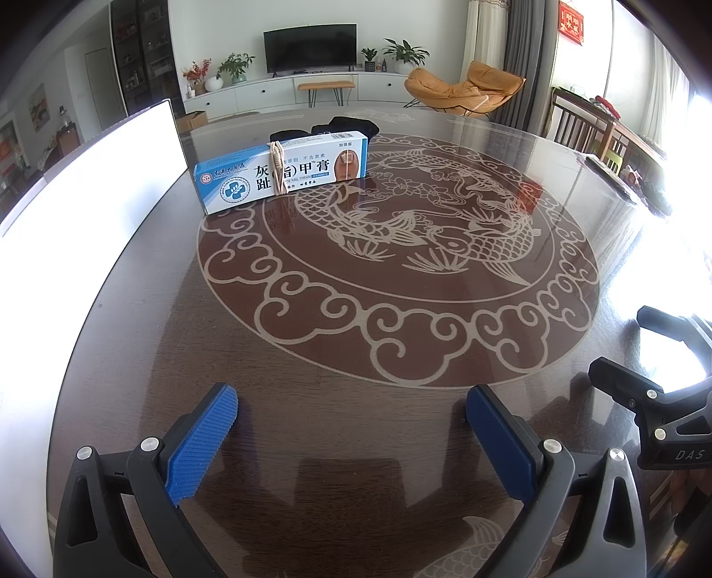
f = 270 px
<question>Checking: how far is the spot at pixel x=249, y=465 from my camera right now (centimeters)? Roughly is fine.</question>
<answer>It's roughly 10 cm from the lens.</answer>
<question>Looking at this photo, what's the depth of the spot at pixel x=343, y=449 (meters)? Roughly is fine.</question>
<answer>Estimated at 0.11 m.</answer>
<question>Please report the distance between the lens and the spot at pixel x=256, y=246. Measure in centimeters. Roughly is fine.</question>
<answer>It's 18 cm away.</answer>
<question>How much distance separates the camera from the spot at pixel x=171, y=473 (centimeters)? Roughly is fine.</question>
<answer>It's about 6 cm away.</answer>
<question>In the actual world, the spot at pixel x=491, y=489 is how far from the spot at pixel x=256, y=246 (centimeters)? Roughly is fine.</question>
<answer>About 20 cm apart.</answer>
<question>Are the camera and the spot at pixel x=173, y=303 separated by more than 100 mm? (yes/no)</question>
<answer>yes</answer>
